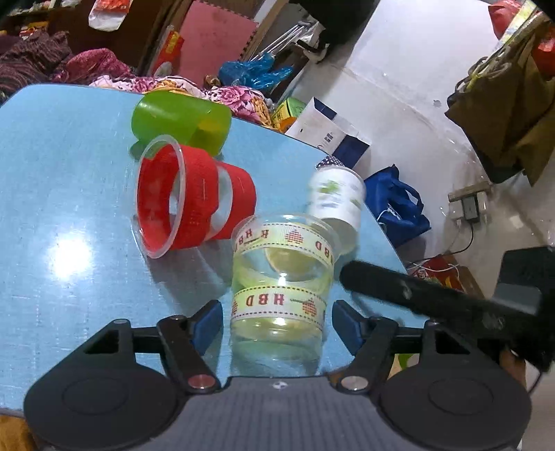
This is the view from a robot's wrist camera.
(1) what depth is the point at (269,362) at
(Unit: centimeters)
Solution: around 12.4 cm
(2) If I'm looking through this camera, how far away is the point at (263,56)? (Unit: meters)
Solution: around 1.297 m
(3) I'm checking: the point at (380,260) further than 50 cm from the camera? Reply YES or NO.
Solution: NO
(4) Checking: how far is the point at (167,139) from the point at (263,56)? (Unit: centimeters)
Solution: around 162.0 cm
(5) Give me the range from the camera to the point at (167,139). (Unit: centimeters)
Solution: around 13.9 cm
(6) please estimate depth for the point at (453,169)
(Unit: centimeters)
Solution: around 62.0 cm
